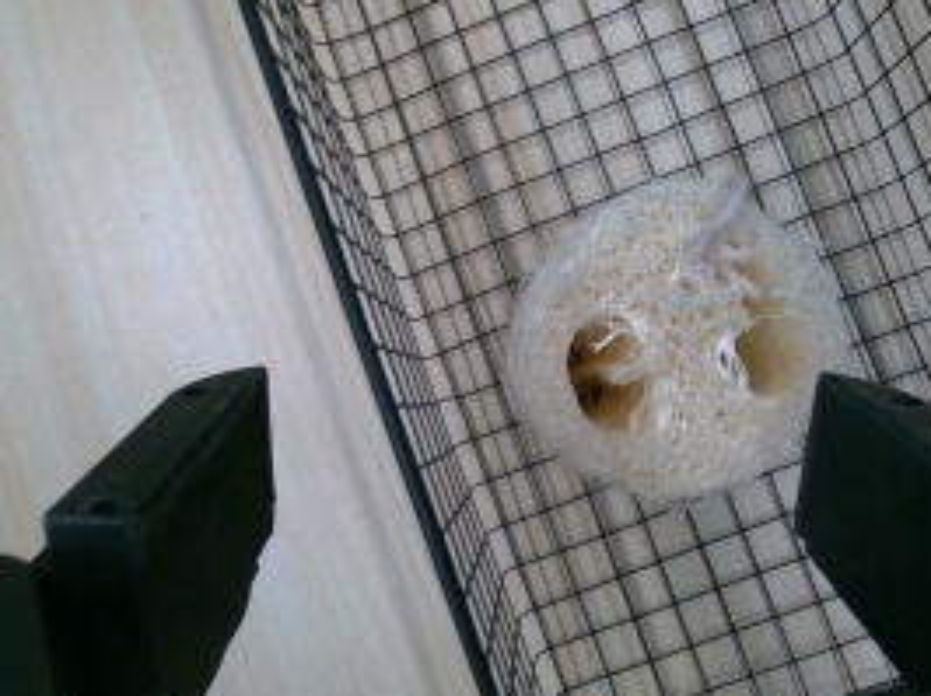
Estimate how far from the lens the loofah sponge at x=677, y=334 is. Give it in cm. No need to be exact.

14 centimetres

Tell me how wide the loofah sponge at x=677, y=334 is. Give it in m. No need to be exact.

0.06 metres

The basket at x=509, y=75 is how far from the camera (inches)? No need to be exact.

9 inches

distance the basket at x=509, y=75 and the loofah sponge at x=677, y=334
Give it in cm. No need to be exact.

12 centimetres

